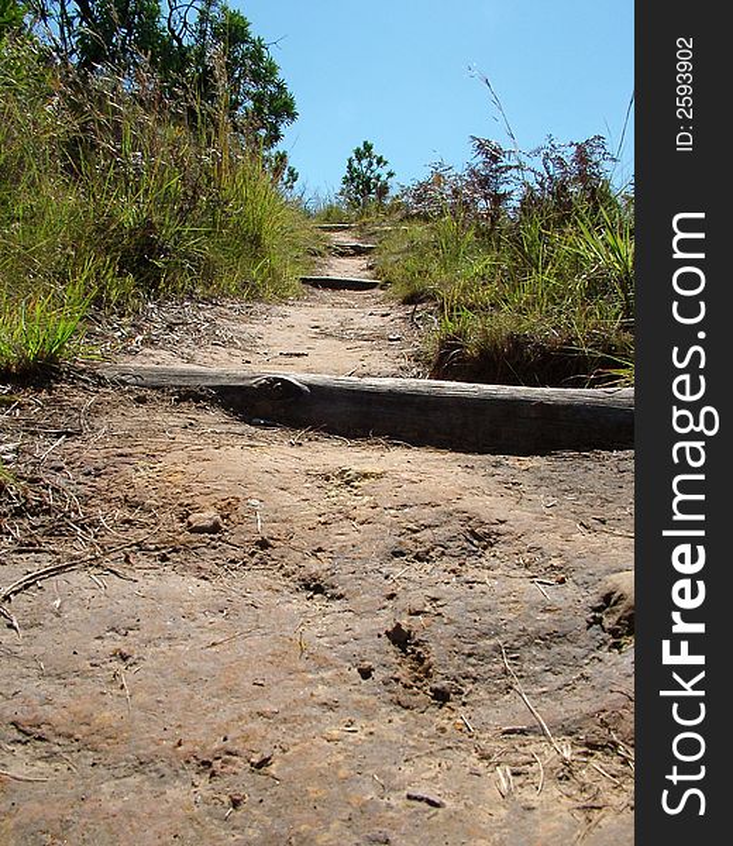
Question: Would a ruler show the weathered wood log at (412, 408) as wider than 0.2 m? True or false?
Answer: false

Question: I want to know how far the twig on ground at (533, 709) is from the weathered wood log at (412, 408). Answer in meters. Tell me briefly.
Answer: It's about 0.96 m.

